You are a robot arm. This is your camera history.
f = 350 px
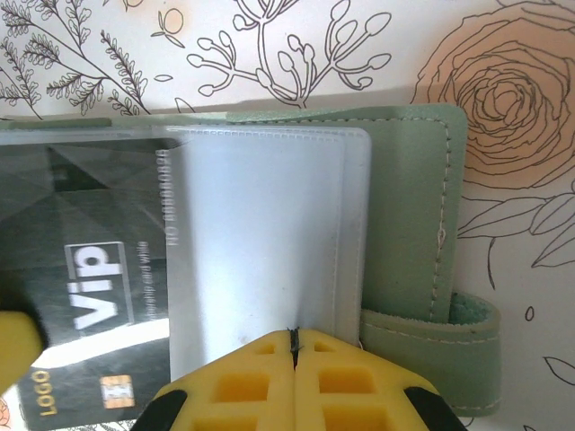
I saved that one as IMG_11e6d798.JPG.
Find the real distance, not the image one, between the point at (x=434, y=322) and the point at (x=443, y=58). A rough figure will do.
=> 6 centimetres
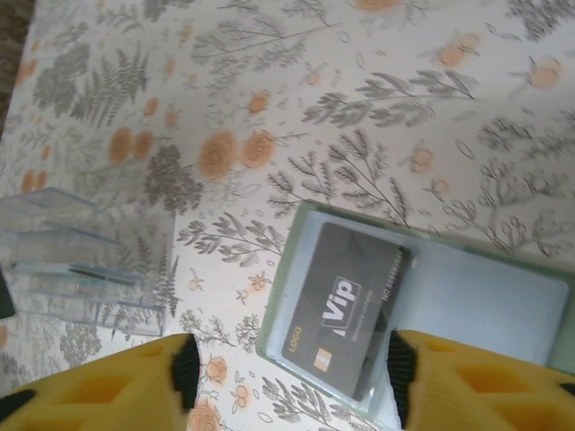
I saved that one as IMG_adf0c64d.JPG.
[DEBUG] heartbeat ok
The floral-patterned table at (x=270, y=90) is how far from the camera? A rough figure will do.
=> 27 centimetres
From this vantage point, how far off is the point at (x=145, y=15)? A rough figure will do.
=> 39 centimetres
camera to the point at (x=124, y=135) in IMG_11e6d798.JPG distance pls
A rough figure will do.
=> 9 centimetres
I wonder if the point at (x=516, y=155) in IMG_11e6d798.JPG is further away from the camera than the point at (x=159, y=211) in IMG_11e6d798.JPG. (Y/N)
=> N
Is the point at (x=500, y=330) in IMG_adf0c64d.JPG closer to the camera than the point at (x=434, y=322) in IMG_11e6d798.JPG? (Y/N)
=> N
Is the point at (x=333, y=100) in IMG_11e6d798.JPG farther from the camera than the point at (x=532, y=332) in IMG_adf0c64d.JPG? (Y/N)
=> N
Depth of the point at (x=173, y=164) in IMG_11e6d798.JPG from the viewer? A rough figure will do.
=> 9 centimetres
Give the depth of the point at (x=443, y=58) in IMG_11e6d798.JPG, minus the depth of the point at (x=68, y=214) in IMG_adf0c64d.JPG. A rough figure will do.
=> -33 centimetres
